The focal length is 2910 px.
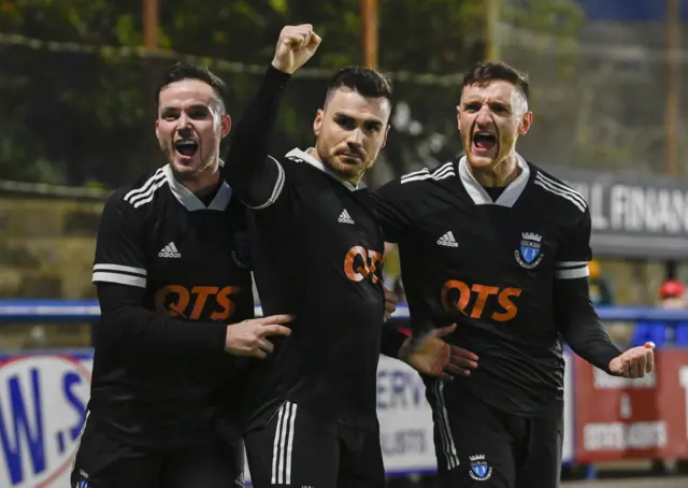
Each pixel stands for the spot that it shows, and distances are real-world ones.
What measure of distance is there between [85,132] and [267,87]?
13433mm

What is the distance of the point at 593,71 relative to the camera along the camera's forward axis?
34.3m

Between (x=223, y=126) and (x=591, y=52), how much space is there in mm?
23233

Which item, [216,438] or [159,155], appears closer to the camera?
[216,438]

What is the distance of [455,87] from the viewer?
2817cm

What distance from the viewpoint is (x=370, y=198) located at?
1153 centimetres

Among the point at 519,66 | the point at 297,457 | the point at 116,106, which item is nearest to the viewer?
the point at 297,457

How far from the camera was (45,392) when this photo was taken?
16.9 m

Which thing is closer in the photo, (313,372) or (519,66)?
(313,372)

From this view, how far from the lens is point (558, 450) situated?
12.0 m

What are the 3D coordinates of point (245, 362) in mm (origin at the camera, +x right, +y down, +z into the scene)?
(-374, 451, 11055)

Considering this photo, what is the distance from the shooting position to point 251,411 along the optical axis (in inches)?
424

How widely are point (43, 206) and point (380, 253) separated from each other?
1188 centimetres

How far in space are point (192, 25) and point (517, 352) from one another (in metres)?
13.6

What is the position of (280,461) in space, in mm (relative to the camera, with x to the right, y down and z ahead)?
(-229, 780, 10422)

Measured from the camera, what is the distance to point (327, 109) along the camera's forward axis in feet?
36.3

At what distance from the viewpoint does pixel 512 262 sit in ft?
38.7

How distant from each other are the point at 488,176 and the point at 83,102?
11.8 meters

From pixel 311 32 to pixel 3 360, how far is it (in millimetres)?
6767

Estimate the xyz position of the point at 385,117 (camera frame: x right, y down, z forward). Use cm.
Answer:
(16, -49, 1119)

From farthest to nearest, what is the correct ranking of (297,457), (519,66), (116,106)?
(519,66), (116,106), (297,457)

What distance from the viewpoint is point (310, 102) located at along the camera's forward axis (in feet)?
84.3
